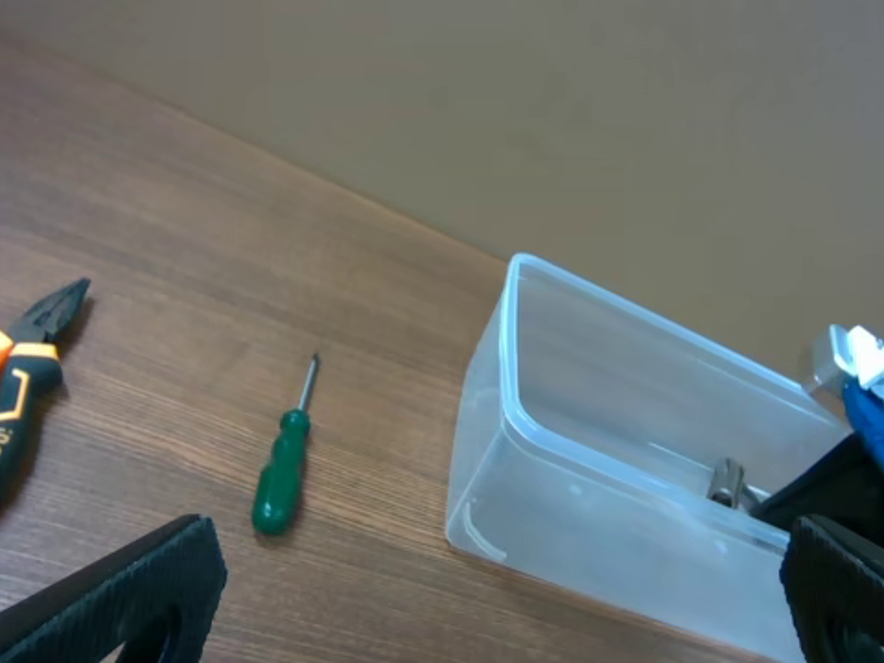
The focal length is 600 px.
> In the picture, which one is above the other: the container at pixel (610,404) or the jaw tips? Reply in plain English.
In the picture, the container at pixel (610,404) is above the jaw tips.
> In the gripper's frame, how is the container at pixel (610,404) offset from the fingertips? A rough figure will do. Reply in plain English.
Using the gripper's own axes, the move from the fingertips to the container at pixel (610,404) is 3 in right, 6 in down and 11 in forward.
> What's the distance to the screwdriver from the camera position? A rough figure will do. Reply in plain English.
The image puts the screwdriver at a depth of 11 in.
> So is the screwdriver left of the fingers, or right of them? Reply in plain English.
The lateral correction needed for the screwdriver is to the left.
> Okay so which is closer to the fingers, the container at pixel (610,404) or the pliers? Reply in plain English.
Measured against the container and the pliers, the gripper tips sit closer to the pliers.
